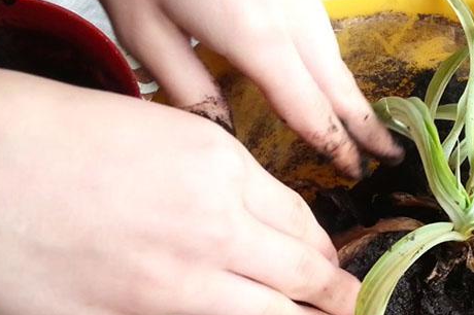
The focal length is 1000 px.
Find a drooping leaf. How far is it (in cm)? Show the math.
Location: (428, 150)
Edges: (394, 97), (464, 216)
Size in the image = √((464 - 394)² + (216 - 97)²) = 138 px
Physical size ≈ 7.1 cm
Distance = focal length · physical size / size in the image = 1000 · 7.1 / 138 = 51.4 cm
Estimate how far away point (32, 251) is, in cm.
39.3
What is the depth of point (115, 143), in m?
0.402
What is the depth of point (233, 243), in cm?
42.1
